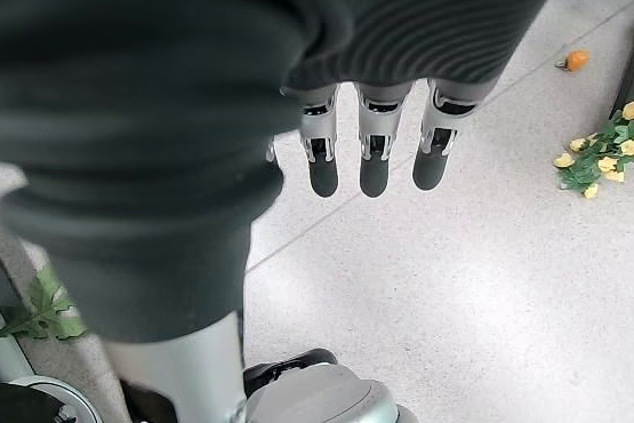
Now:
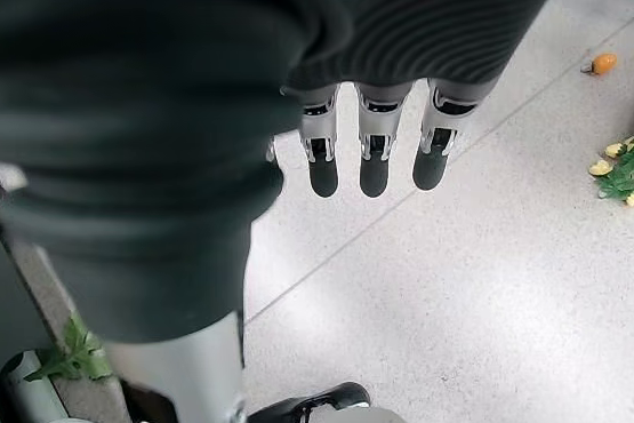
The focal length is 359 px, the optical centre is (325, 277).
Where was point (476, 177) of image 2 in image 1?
[451, 161]
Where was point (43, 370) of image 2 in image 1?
[8, 328]
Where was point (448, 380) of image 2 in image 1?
[411, 350]
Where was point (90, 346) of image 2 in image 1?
[58, 307]
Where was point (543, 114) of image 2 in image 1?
[516, 105]
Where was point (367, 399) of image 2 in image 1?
[333, 362]
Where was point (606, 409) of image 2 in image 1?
[548, 381]
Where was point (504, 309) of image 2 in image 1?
[466, 287]
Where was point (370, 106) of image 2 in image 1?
on the gripper
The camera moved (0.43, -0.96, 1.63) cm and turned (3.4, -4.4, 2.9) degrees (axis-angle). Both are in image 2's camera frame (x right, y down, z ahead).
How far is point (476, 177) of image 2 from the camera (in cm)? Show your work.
In image 1: (451, 161)
Lens distortion: small
Without the rotation = (451, 161) rotated by (-3.4, 4.4, -2.9) degrees = (475, 174)
Parallax in y = 174 - 177 = -3 px, too small to triangulate
Depth by eye: about 52.7 cm
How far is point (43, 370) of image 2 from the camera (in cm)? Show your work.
In image 1: (8, 328)
Lens distortion: small
Without the rotation = (8, 328) rotated by (-3.4, 4.4, -2.9) degrees = (54, 361)
Parallax in x = 54 - 43 = 11 px
Pixels from centre = 54 - 325 = -271 px
Depth = (focal length * move right - pixels from centre * move ahead) / parallax = (359 * 0.43 - (-271) * 1.63) / 11 = (154.37 - (-441.73)) / 11 = 596.1 / 11 = 54.2 cm
